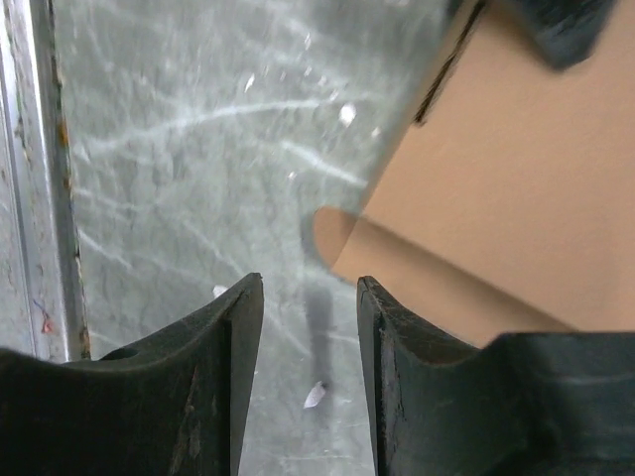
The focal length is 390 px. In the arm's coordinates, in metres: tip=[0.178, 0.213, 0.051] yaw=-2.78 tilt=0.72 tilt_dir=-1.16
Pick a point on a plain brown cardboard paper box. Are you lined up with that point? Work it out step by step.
Plain brown cardboard paper box: pixel (494, 225)
Going straight down, the gripper lands at: (322, 256)
Error right in the image: about 0.073 m
Error up in the image: about 0.018 m
Image right, in the arm's axes = (cos(yaw), sin(yaw)) = (cos(-2.78), sin(-2.78)) = (-0.935, -0.354)
Image up, in the arm's axes = (-sin(yaw), cos(yaw)) = (0.354, -0.935)
Move = error right * image right + error up * image up = 0.073 * (-0.935, -0.354) + 0.018 * (0.354, -0.935) = (-0.062, -0.043) m
Target = tip + move = (0.178, 0.213) + (-0.062, -0.043) = (0.116, 0.170) m
Distance to move = sqrt((-0.062)^2 + (-0.043)^2) = 0.075 m
Lined up (within 0.02 m)? 0.075 >= 0.02, so no
